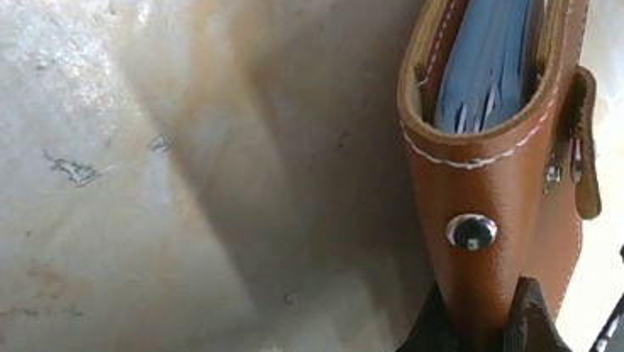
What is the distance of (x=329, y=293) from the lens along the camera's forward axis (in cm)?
13.9

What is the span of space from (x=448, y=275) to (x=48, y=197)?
54 millimetres

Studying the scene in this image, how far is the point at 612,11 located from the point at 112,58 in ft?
0.485

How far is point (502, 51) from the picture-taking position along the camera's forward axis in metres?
0.112

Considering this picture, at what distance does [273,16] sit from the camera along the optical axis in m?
0.115

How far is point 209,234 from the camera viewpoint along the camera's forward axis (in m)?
0.116

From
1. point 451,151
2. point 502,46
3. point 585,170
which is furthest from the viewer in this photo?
point 585,170

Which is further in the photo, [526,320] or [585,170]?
[585,170]

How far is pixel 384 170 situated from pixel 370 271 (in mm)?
21

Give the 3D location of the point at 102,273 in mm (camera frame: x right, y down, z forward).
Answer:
(-27, 13, 106)

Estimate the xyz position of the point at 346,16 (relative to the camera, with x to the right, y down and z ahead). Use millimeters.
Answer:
(6, -27, 125)

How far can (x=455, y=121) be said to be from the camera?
104 millimetres

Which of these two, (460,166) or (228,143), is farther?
(228,143)

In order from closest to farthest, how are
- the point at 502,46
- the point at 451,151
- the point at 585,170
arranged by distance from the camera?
the point at 451,151, the point at 502,46, the point at 585,170

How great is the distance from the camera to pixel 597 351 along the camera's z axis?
0.828 ft

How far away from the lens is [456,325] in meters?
0.113

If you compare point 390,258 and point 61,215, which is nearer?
point 61,215

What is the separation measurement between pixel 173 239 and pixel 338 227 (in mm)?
34

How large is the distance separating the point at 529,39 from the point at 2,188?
3.10 inches

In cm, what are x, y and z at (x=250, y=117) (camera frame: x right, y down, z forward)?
(-0.9, -0.9, 11.6)

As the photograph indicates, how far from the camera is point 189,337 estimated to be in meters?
0.118

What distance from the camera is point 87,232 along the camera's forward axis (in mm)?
103

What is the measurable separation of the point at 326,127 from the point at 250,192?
0.71 inches
